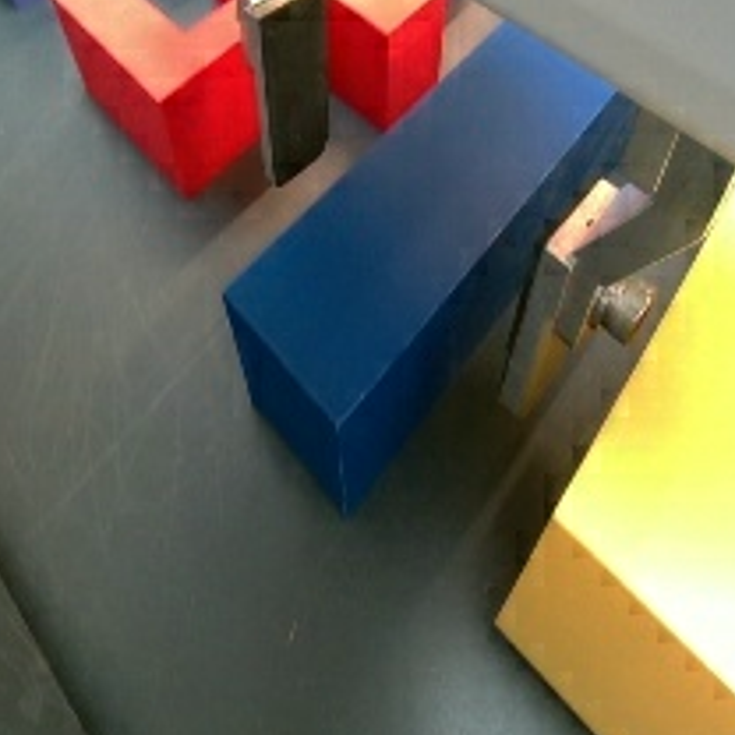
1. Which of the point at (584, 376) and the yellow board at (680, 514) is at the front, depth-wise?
Looks like the yellow board at (680, 514).
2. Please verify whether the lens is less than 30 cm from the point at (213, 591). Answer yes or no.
Yes
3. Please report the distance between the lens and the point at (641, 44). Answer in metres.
Its depth is about 0.052 m.
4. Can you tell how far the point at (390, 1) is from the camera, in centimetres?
Estimated at 17.8 cm.
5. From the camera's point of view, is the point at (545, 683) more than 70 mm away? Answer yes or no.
Yes
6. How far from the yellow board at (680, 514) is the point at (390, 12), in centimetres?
14.4 cm
